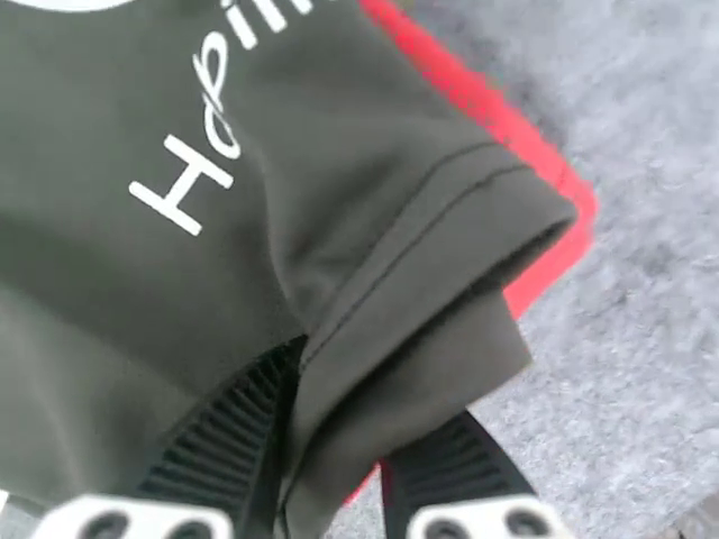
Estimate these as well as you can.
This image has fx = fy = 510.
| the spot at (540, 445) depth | 209 mm |
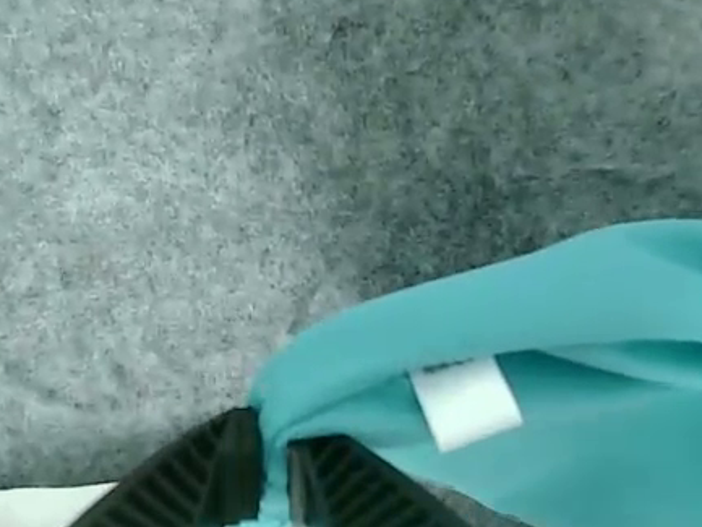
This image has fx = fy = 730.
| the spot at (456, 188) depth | 181 mm |
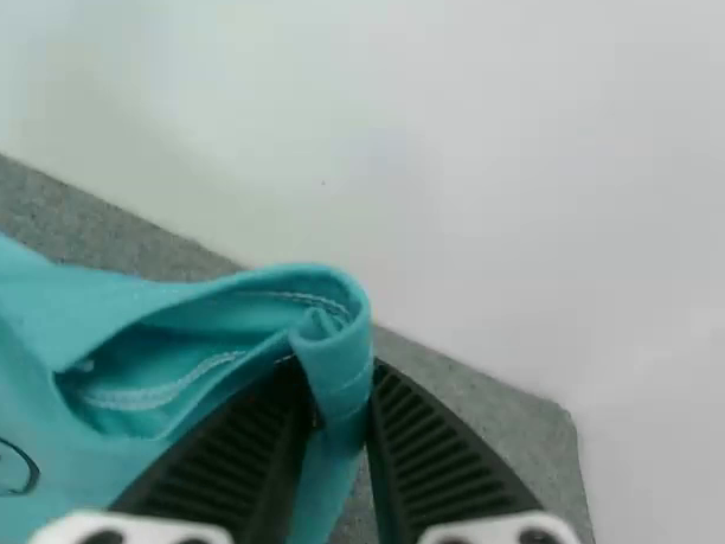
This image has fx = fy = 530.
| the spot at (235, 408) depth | 103 mm |
